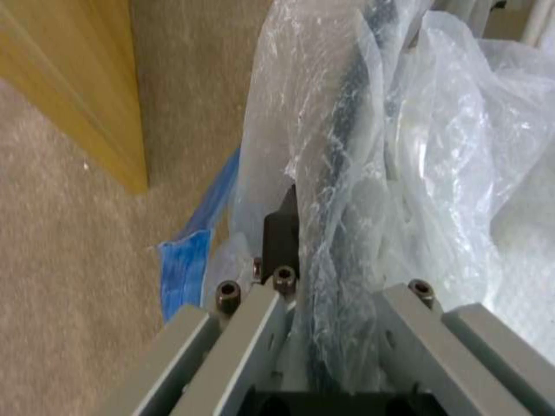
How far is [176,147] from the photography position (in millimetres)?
492

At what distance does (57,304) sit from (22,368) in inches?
3.03

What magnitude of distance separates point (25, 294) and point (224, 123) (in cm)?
37.0

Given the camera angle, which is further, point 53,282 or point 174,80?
point 174,80

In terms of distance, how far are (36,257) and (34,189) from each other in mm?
88

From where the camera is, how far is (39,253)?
440mm

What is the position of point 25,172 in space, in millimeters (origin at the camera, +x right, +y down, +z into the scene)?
(-417, -47, 464)

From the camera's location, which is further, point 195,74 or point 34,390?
point 195,74

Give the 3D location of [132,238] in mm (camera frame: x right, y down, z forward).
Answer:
(-233, 34, 456)

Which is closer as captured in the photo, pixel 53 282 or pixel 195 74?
pixel 53 282

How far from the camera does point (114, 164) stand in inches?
13.13

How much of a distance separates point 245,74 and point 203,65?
0.264ft

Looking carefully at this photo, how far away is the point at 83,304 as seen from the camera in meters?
0.431

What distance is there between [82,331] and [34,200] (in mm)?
184

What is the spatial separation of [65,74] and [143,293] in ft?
0.918

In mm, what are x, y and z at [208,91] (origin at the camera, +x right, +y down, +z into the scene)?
(-124, -165, 520)

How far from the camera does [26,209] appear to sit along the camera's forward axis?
0.452 meters

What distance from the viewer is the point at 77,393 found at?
40.6 centimetres

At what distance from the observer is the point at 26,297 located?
427 mm

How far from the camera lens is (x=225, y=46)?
54.0 centimetres

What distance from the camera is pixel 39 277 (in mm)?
433
